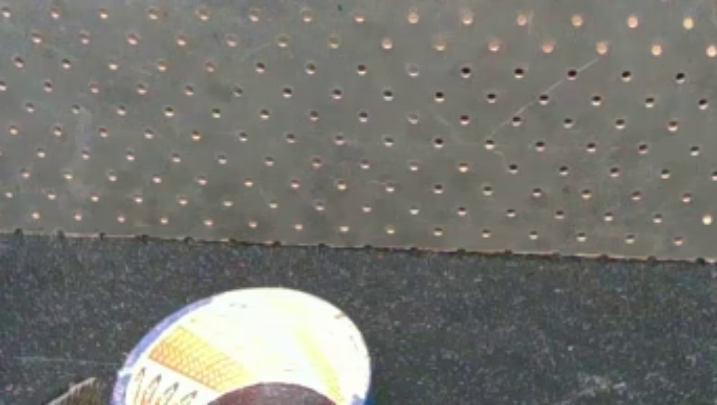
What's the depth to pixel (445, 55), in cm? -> 32.5 cm
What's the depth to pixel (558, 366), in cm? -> 30.3 cm
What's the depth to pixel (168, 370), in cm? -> 27.3 cm
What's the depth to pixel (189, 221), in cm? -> 40.1 cm
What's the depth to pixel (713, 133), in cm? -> 31.7 cm
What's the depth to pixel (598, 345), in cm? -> 31.1 cm
